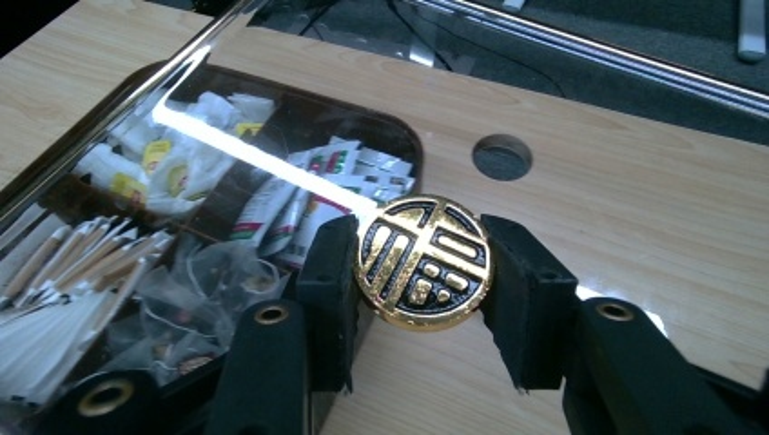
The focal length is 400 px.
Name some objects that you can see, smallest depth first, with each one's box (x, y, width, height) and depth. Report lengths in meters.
clear plastic packet: [151, 332, 74, 52], 0.214 m
clear plastic packet: [98, 337, 58, 35], 0.217 m
clear plastic packet: [105, 314, 40, 45], 0.222 m
clear plastic packet: [140, 266, 94, 78], 0.224 m
clear plastic packet: [187, 241, 98, 82], 0.228 m
white paper-wrapped stick: [92, 254, 68, 81], 0.237 m
white paper-wrapped stick: [100, 232, 70, 44], 0.244 m
white paper-wrapped stick: [54, 228, 84, 66], 0.250 m
white paper-wrapped stick: [73, 236, 76, 49], 0.252 m
white paper-wrapped stick: [0, 214, 67, 74], 0.257 m
white paper-wrapped stick: [31, 221, 61, 69], 0.260 m
white paper-wrapped stick: [0, 227, 71, 83], 0.267 m
white paper-wrapped stick: [51, 219, 61, 64], 0.270 m
white paper-wrapped stick: [42, 218, 67, 68], 0.273 m
brown plastic tray: [0, 62, 423, 322], 0.312 m

